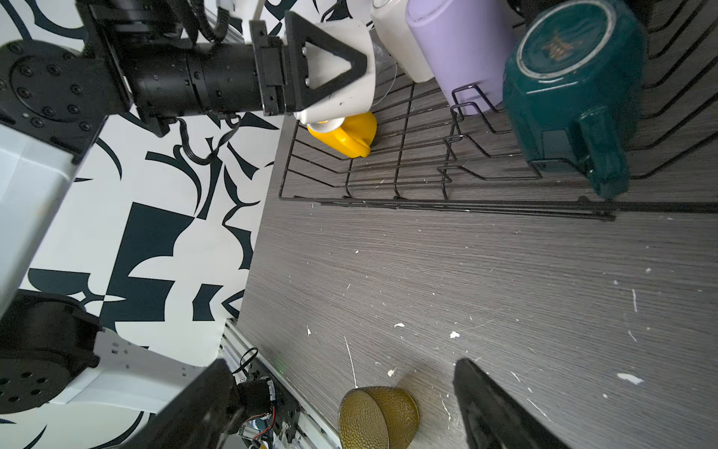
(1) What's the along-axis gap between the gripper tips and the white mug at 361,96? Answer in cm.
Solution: Approximately 22.3 cm
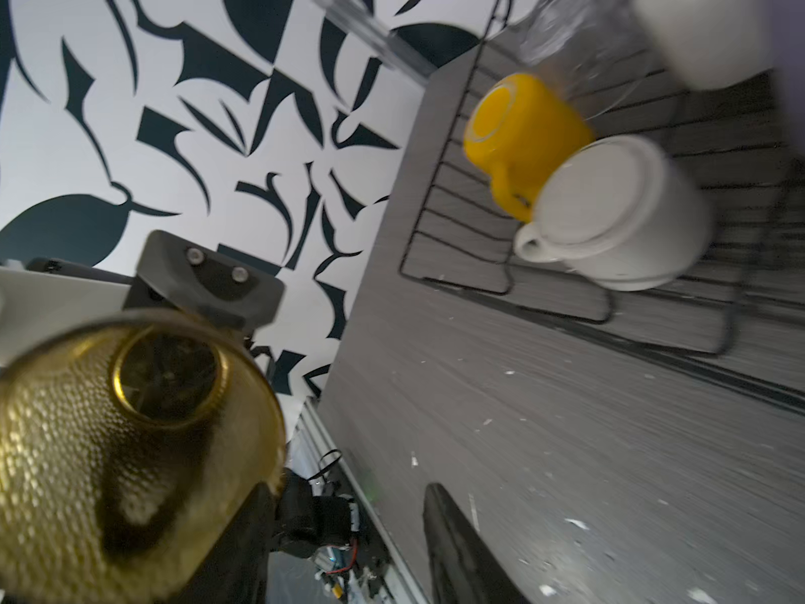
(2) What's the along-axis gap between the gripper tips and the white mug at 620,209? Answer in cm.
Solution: Approximately 15.0 cm
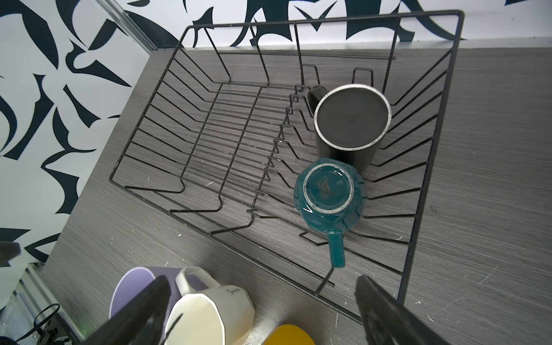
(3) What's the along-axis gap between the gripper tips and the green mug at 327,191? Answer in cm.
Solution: Approximately 9.8 cm
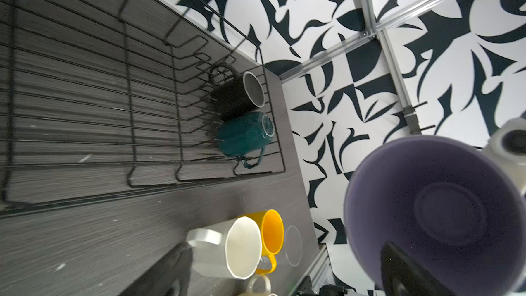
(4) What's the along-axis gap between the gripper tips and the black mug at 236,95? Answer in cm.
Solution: Approximately 36.3 cm
